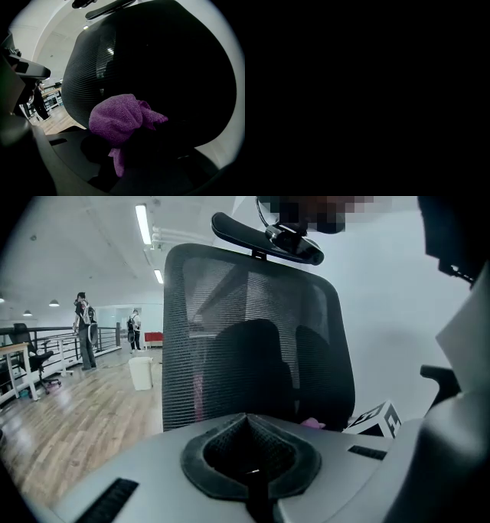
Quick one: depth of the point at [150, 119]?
8.6 centimetres

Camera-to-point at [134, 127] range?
7.5 centimetres

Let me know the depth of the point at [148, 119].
8.7 centimetres

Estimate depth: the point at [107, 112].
7.9 centimetres

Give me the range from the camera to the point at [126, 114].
7.7 centimetres

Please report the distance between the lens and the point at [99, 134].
6.5 centimetres

